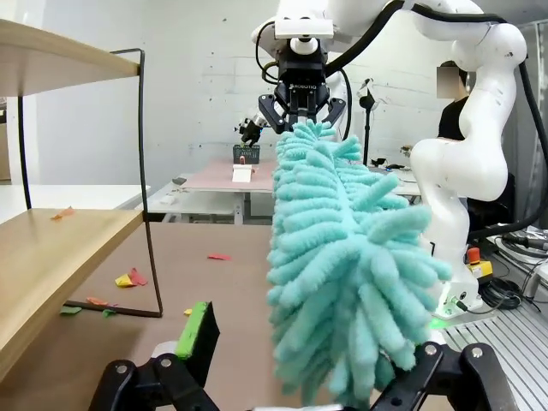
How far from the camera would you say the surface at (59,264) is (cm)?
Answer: Roughly 21.6 cm from the viewpoint.
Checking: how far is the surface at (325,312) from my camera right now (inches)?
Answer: Around 4.3 in.
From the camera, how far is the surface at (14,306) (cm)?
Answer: That's 15.1 cm.
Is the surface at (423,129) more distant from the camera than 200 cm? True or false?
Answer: True
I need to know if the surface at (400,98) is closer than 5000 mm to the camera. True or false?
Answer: True
